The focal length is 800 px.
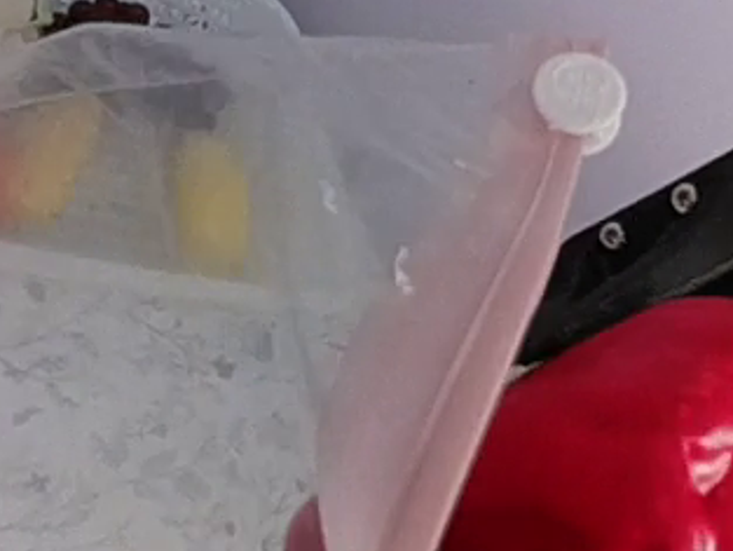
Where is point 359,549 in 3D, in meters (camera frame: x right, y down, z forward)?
(-0.001, 0.030, 0.084)

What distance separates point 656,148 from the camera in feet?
2.296

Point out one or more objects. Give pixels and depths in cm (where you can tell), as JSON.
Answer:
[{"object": "pepper", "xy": [656, 538], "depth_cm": 8.6}, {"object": "pinkish zipper", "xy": [450, 336]}]

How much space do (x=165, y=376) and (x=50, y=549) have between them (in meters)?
0.149

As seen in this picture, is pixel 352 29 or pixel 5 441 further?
pixel 352 29

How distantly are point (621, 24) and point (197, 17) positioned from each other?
0.385m

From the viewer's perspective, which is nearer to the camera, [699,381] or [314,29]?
[699,381]

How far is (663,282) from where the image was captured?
14.1 centimetres

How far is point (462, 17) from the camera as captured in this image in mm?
753

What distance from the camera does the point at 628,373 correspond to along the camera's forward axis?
0.103m

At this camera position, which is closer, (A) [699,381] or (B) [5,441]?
(A) [699,381]

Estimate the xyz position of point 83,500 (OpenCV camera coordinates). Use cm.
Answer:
(-16.1, 13.2, 42.9)

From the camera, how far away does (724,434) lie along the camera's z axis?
0.319ft

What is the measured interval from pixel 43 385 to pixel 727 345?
41.1cm

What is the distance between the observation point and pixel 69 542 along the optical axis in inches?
16.14

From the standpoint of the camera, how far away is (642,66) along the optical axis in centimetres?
68.8

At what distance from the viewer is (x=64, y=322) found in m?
0.465
